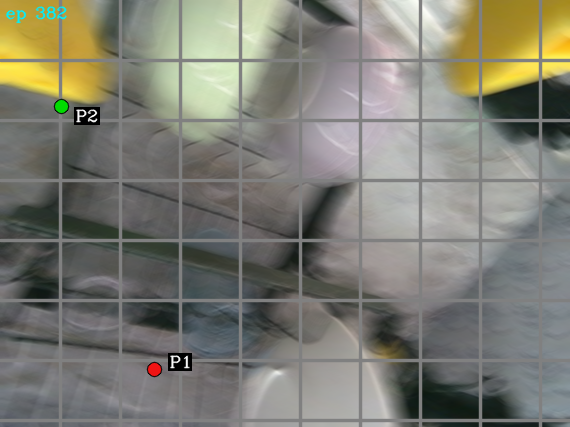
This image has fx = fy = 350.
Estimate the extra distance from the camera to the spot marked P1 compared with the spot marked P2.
199 mm
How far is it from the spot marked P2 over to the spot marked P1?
414 mm
